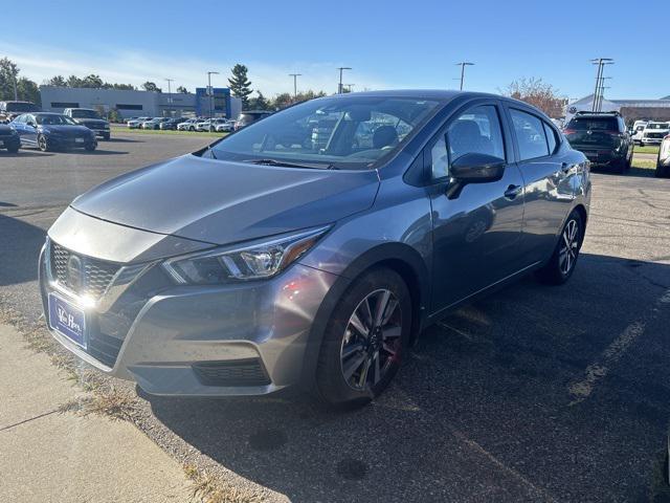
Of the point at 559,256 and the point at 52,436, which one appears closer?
the point at 52,436

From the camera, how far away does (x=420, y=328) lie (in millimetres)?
3045

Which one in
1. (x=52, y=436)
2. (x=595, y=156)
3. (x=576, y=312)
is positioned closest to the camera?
(x=52, y=436)

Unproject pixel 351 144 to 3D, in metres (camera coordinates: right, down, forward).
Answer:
(0.10, -0.66, 3.21)

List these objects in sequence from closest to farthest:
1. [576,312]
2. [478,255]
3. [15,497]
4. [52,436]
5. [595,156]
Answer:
1. [15,497]
2. [52,436]
3. [478,255]
4. [576,312]
5. [595,156]

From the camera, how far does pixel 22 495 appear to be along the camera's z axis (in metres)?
2.14

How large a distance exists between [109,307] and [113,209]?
1.79 ft

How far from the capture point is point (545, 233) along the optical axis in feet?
14.2

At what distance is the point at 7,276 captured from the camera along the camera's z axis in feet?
15.6

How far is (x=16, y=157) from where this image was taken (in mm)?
17328

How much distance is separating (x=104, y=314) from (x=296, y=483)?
1103 mm

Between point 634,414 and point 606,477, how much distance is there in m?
0.67

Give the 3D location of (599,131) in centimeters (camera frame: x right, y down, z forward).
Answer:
(768, -348, 1518)

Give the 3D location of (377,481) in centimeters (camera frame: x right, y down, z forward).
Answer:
(18, 99, 224)

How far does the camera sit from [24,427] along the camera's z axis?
2578mm

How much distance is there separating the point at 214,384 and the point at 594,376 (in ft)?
7.70

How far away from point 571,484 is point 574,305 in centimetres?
251

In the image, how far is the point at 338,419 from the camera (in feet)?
8.79

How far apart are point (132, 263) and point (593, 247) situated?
604cm

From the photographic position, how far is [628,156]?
55.6 feet

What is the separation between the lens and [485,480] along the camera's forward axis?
2268mm

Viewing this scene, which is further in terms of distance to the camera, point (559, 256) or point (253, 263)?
point (559, 256)

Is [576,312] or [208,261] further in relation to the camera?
[576,312]
